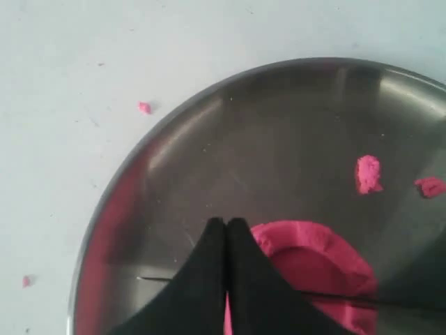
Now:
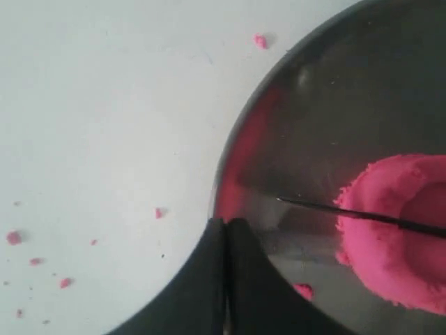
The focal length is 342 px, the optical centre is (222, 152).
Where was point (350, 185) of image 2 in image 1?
hidden
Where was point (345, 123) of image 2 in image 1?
[219, 179]
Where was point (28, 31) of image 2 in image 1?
out of view
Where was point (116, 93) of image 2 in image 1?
out of view
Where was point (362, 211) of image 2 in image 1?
hidden
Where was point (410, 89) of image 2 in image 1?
[272, 149]
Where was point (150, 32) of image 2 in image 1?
[37, 96]
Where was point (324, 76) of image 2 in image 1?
[199, 138]
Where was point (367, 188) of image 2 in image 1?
hidden
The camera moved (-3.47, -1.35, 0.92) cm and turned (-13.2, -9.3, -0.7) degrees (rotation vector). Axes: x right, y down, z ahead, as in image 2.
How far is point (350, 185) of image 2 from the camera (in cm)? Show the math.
Match in image 1: hidden, so can't triangulate
Estimated depth ≈ 17.9 cm
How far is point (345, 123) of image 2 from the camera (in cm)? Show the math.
Match in image 1: (219, 179)
Lens distortion: small
With the camera's turn undone = (219, 179) rotated by (13.2, 9.3, 0.7) degrees = (276, 100)
Parallax in x = 276 − 345 = -69 px
Pixels from centre = 276 − 222 = 54 px
Depth = (focal length × move right − pixels from centre × move ahead) ÷ parallax = (342 × (-3.47) − 54 × 0.92) ÷ (-69) = (-1186.74 − 49.68) ÷ (-69) = -1236.42 ÷ (-69) = 17.9 cm
